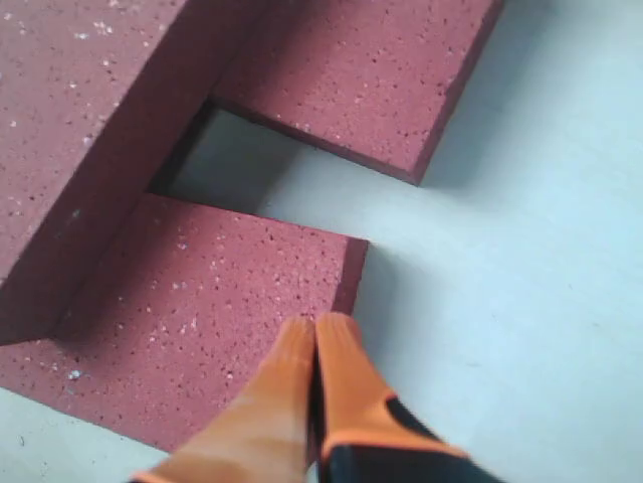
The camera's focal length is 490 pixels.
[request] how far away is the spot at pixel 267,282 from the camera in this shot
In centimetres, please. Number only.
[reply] 23.2
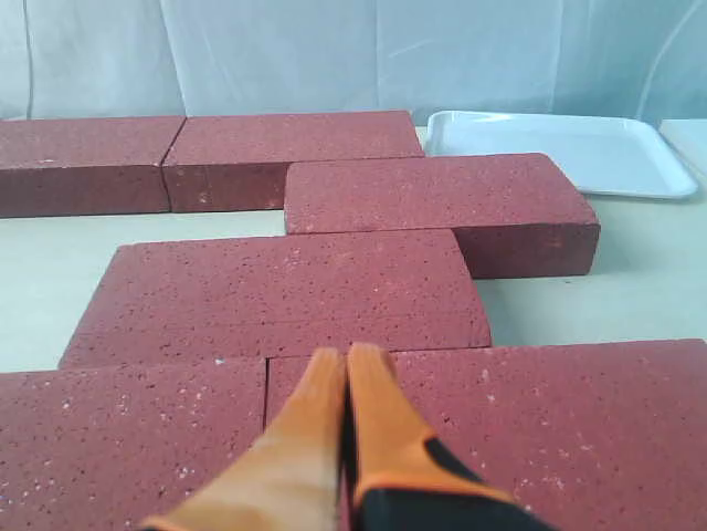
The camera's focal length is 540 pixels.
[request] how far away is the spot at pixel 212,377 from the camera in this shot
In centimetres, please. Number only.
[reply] 29.0
